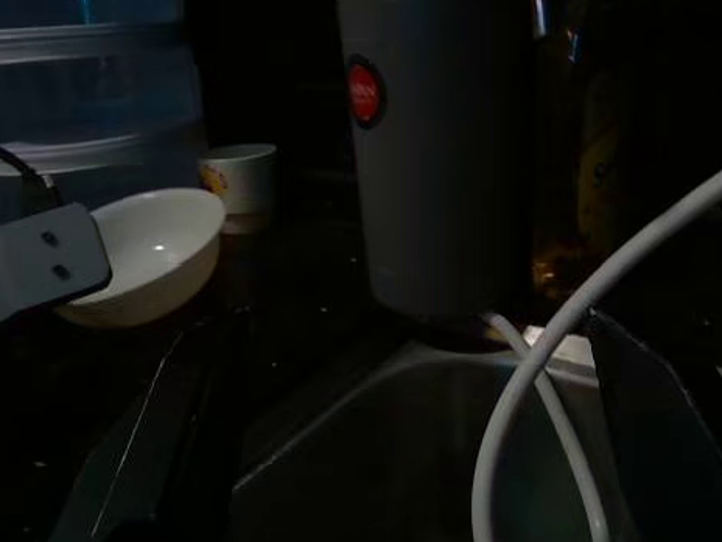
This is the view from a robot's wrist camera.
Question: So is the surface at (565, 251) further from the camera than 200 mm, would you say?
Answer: yes

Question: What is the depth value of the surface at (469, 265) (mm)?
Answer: Its depth is about 440 mm.

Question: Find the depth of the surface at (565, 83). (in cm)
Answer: 40.2 cm from the camera.

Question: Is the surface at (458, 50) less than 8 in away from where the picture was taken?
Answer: no

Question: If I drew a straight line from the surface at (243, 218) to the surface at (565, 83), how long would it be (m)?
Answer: Estimated: 0.372 m.

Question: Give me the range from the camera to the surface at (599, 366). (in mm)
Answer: That's 103 mm.

